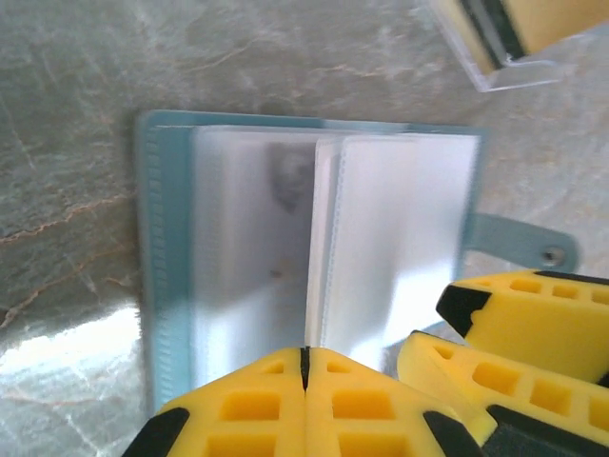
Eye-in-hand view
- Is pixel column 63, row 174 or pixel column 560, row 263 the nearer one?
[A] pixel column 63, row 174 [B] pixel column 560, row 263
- [A]
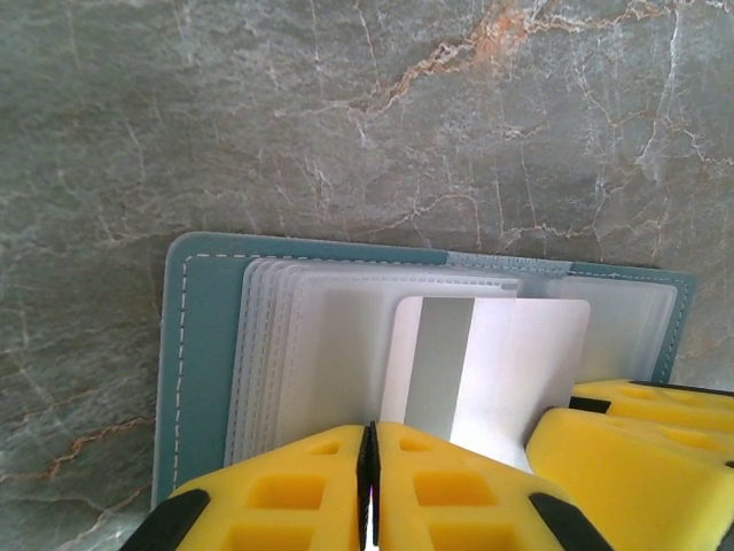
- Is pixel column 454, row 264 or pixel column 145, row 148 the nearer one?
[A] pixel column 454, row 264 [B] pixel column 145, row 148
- [B]
